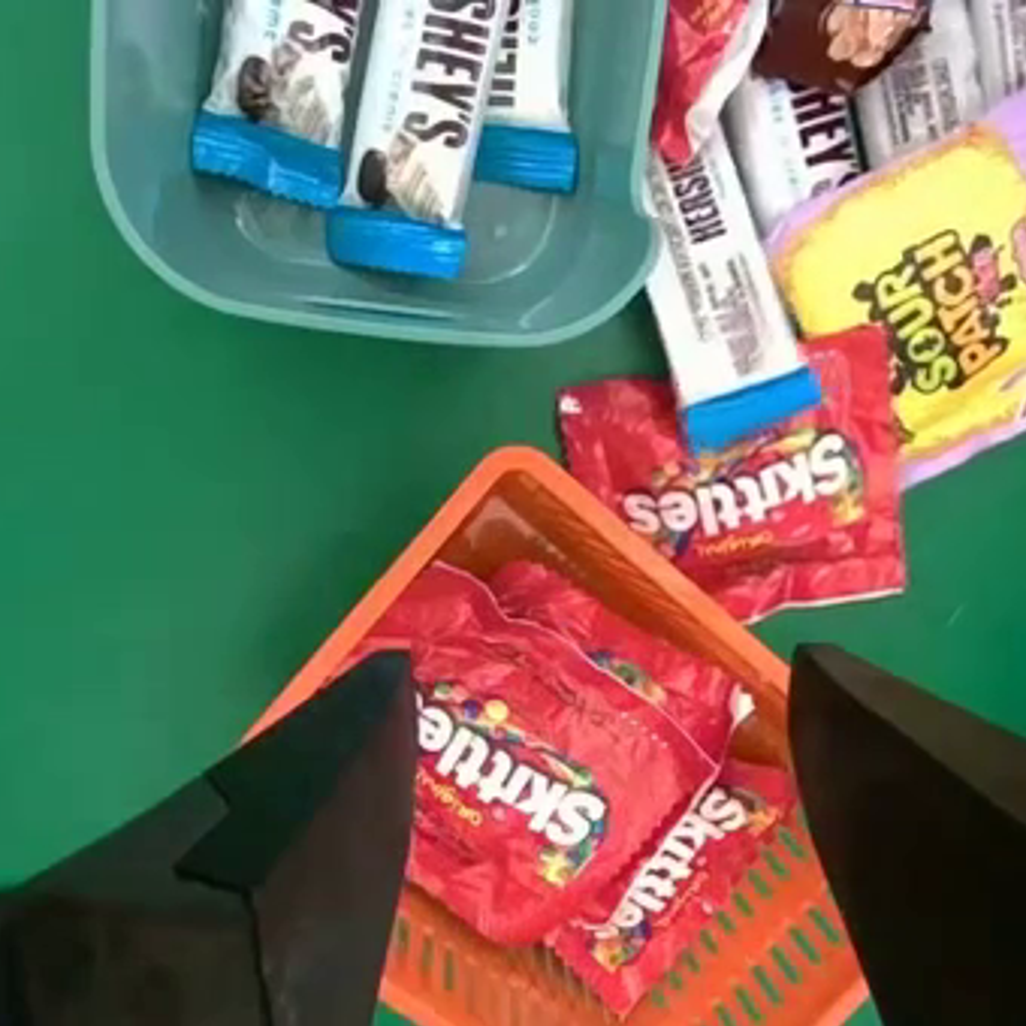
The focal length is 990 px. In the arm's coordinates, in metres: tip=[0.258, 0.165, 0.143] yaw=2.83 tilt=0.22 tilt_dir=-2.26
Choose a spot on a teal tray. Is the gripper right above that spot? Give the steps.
Teal tray: pixel (227, 242)
Going straight down, the gripper lands at: (500, 532)
Gap right in the image: about -0.061 m
Gap up in the image: about 0.065 m
Image right, in the arm's axes = (cos(yaw), sin(yaw)) = (cos(2.83), sin(2.83)) = (-0.952, 0.307)
Image up, in the arm's axes = (-sin(yaw), cos(yaw)) = (-0.307, -0.952)
Move = gap right * image right + gap up * image up = -0.061 * (-0.952, 0.307) + 0.065 * (-0.307, -0.952) = (0.038, -0.081) m
Goal = tip + move = (0.258, 0.165) + (0.038, -0.081) = (0.296, 0.084) m
Length of the move = sqrt(0.038^2 + (-0.081)^2) = 0.089 m
Lined up (within 0.02 m)? 0.089 >= 0.02, so no
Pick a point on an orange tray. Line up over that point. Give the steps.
Orange tray: pixel (758, 994)
Going straight down, the gripper lands at: (500, 532)
Gap right in the image: about 0.064 m
Gap up in the image: about -0.115 m
Image right, in the arm's axes = (cos(yaw), sin(yaw)) = (cos(2.83), sin(2.83)) = (-0.952, 0.307)
Image up, in the arm's axes = (-sin(yaw), cos(yaw)) = (-0.307, -0.952)
Move = gap right * image right + gap up * image up = 0.064 * (-0.952, 0.307) + (-0.115) * (-0.307, -0.952) = (-0.026, 0.129) m
Goal = tip + move = (0.258, 0.165) + (-0.026, 0.129) = (0.232, 0.294) m
Length of the move = sqrt((-0.026)^2 + 0.129^2) = 0.132 m
Lined up before the move (within 0.02 m)? 0.132 >= 0.02, so no
